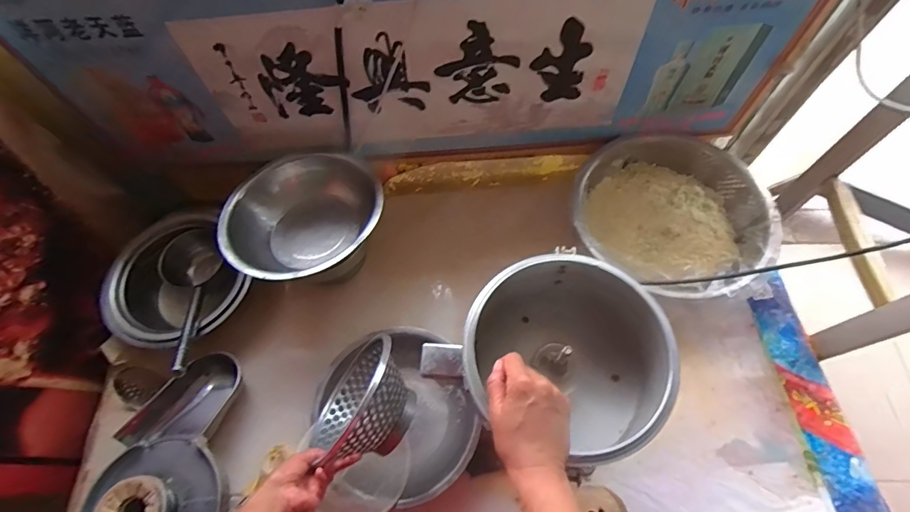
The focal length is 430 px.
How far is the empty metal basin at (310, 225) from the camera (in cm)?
90.1
